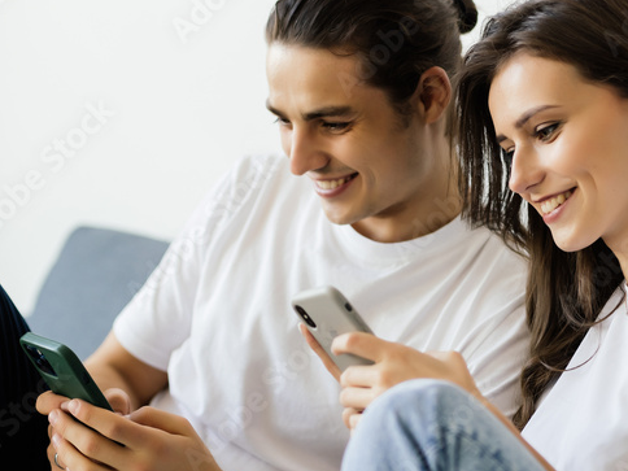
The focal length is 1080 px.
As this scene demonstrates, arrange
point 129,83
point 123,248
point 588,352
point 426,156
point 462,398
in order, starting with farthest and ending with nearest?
point 129,83
point 123,248
point 426,156
point 588,352
point 462,398

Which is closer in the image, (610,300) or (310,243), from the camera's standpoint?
(610,300)

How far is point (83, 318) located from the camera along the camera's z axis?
1.90 metres

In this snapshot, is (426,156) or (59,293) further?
(59,293)

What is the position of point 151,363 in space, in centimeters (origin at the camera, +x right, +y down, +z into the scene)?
(-23, 18, 154)

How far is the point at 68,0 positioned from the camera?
8.17ft

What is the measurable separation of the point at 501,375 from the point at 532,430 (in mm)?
119

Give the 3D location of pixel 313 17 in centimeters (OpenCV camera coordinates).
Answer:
(0, -27, 132)

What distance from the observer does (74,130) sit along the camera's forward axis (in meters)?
2.49

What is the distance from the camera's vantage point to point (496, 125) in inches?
45.8

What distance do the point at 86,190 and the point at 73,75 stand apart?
0.27 m

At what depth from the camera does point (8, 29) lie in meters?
2.67

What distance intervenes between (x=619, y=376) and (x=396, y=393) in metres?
0.35

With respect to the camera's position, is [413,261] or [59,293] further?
[59,293]

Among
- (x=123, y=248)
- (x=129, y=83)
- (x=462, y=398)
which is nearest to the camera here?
(x=462, y=398)

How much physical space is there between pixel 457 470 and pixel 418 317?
0.57 m

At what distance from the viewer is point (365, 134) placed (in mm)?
1337

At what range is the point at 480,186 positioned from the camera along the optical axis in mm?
1327

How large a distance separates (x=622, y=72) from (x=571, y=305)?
0.95 feet

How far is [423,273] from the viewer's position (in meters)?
1.39

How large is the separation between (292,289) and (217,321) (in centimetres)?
11

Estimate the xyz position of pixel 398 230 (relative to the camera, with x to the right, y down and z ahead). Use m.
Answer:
(0.11, -0.01, 1.43)

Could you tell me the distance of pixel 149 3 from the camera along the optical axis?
227cm
